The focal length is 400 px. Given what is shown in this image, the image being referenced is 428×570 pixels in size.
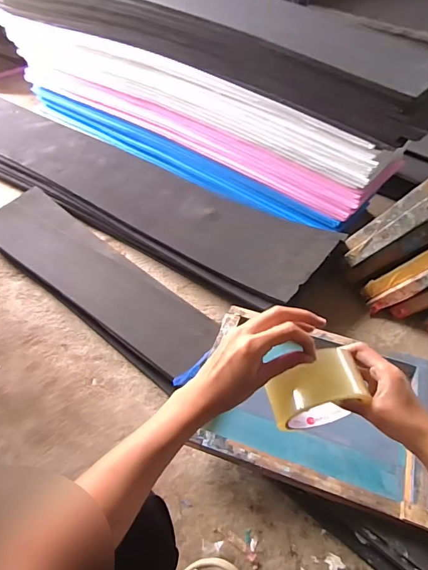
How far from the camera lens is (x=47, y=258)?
109.1 cm

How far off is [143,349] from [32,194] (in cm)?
65.0

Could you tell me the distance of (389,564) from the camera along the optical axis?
0.660 m

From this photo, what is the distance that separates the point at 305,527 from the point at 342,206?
793 mm

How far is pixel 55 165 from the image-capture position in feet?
4.319

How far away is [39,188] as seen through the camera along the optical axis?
1247 mm

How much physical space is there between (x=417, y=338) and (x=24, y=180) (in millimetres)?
1265

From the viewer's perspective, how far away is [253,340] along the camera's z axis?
1.171ft

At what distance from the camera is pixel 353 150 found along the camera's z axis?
1.007 metres

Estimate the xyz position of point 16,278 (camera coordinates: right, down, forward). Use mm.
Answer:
(-544, -15, 1076)

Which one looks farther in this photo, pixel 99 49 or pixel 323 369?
pixel 99 49

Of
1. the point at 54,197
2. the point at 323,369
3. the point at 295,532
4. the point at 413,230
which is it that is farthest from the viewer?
the point at 54,197

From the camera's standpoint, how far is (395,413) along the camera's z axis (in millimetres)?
372

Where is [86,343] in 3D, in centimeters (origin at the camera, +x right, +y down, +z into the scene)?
(-31.6, 14.6, 95.8)

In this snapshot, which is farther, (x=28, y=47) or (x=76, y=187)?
(x=28, y=47)

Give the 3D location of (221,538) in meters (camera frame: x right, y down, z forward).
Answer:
(0.013, 0.463, 0.687)

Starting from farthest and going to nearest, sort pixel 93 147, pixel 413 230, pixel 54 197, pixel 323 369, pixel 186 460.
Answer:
pixel 93 147, pixel 54 197, pixel 413 230, pixel 186 460, pixel 323 369

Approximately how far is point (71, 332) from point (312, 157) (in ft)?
2.547

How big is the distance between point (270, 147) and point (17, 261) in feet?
2.596

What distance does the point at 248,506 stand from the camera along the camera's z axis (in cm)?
72.9

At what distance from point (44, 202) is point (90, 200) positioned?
135 millimetres

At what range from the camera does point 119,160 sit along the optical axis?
4.523ft

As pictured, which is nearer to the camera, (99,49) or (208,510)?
(208,510)
